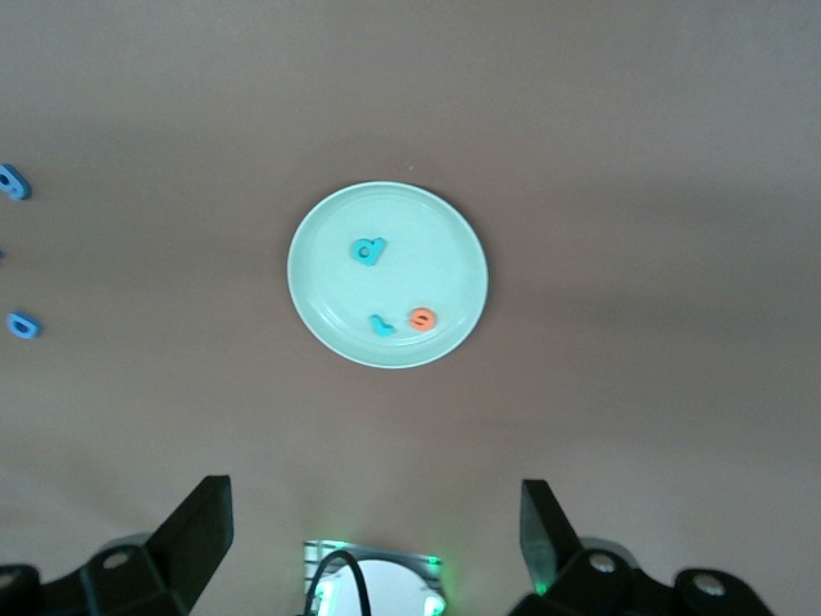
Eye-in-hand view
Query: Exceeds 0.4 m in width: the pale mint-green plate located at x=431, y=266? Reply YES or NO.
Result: NO.
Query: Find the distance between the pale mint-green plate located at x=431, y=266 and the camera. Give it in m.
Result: 0.502 m.
